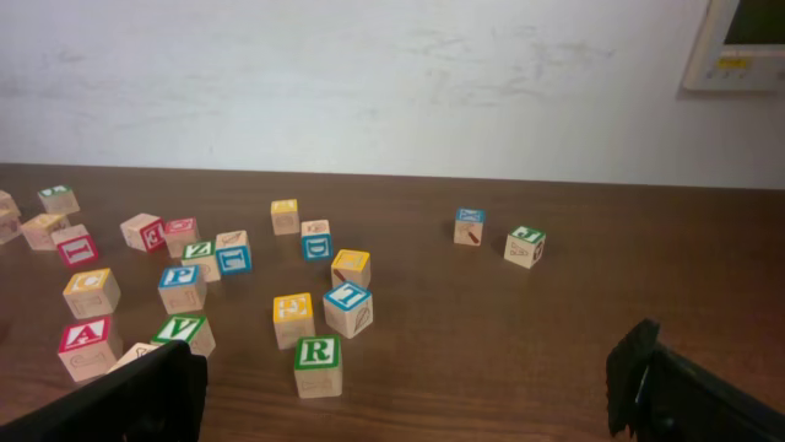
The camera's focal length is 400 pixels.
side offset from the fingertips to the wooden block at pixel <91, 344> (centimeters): left 21.8
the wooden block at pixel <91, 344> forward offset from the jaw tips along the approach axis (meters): 0.150
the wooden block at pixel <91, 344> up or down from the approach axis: down
